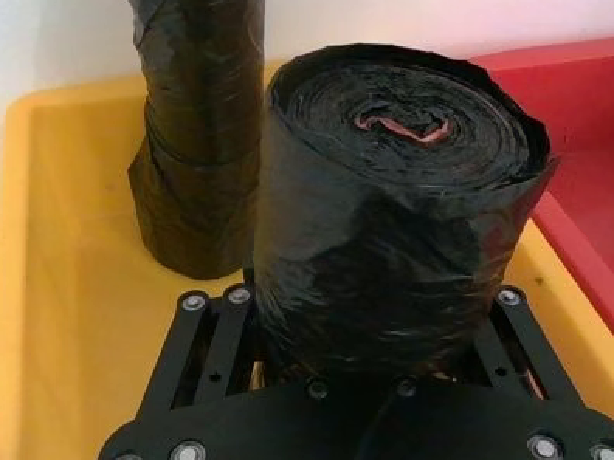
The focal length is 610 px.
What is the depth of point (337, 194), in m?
0.098
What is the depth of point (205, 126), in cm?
22.6
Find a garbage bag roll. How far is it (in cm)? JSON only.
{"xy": [399, 206], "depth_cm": 9.4}
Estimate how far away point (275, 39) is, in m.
0.284
